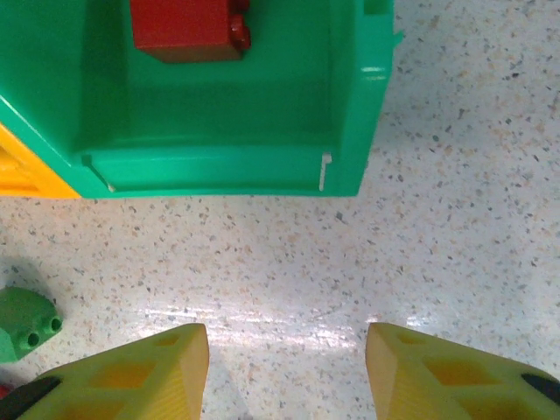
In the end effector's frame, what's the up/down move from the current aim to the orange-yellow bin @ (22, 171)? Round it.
1 in up relative to the gripper axis.
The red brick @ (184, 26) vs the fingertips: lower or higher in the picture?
The red brick @ (184, 26) is higher in the picture.
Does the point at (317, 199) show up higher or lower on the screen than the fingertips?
In the picture, the point at (317, 199) appears higher than the fingertips.
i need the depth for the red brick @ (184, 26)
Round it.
Roughly 5 in.
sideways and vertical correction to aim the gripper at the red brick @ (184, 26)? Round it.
Approximately 2 in left and 3 in up.
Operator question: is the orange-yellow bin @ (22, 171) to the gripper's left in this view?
yes
